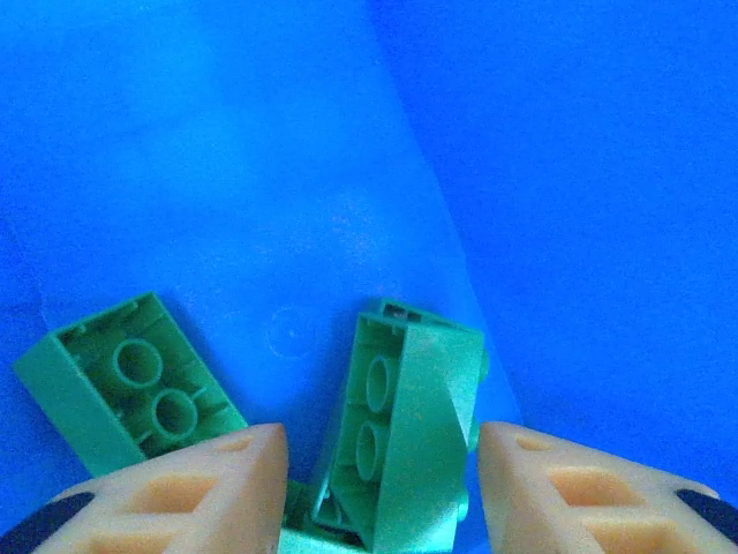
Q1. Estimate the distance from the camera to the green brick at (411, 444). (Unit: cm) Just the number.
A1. 9.3

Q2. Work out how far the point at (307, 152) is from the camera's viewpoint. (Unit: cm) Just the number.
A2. 14.6

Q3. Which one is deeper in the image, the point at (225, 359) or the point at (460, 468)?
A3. point at (225, 359)

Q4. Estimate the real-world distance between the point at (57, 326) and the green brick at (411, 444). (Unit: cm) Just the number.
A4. 10.8

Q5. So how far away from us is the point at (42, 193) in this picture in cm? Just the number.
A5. 13.0

